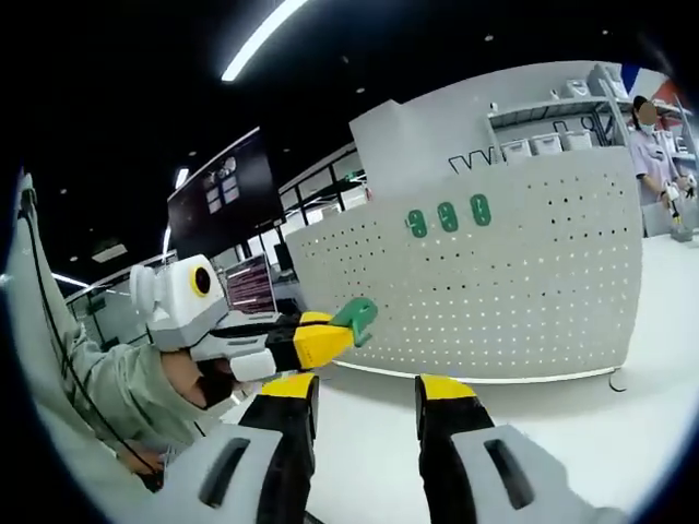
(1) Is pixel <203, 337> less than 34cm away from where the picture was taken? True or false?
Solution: true
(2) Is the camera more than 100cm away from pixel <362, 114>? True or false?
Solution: true
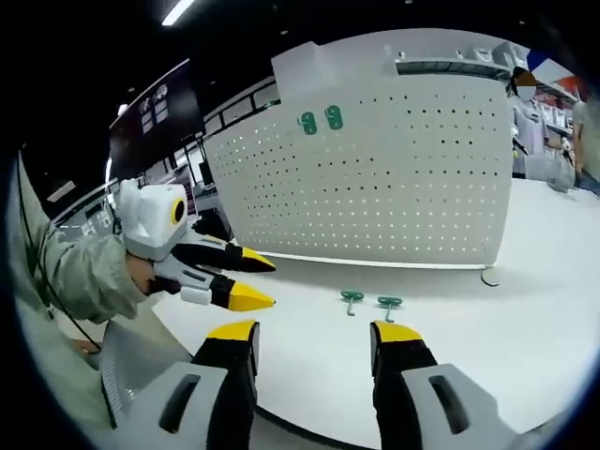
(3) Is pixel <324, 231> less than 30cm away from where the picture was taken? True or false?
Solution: false
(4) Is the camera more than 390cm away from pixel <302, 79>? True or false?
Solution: false
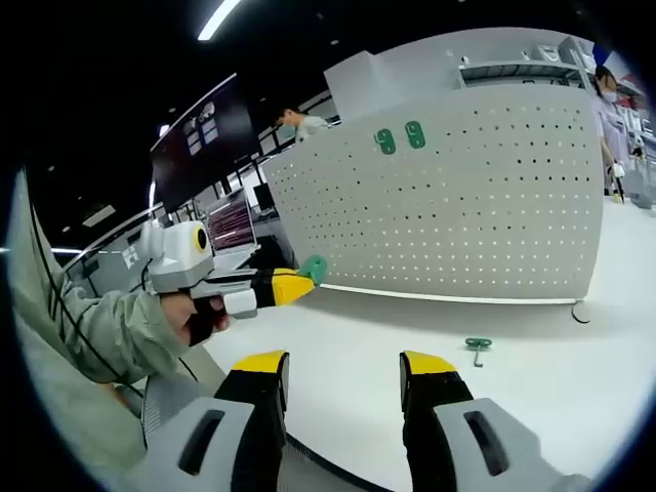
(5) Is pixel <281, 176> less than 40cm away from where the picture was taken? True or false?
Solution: false
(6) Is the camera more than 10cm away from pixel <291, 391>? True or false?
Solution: true
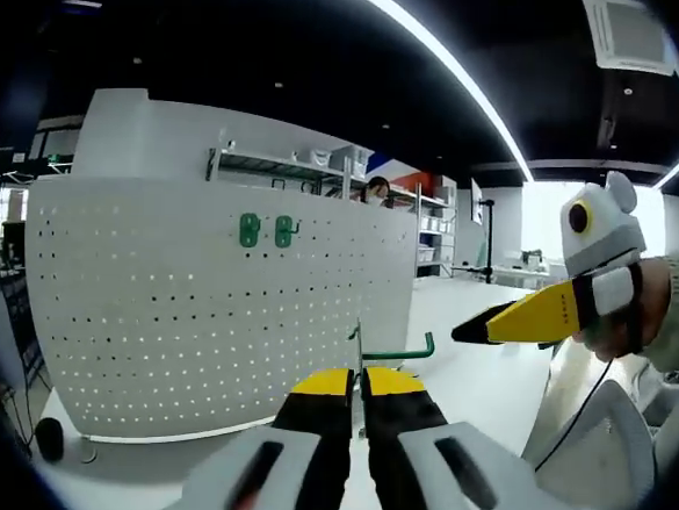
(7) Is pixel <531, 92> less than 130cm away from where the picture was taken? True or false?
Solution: false
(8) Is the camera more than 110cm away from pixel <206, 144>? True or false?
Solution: true
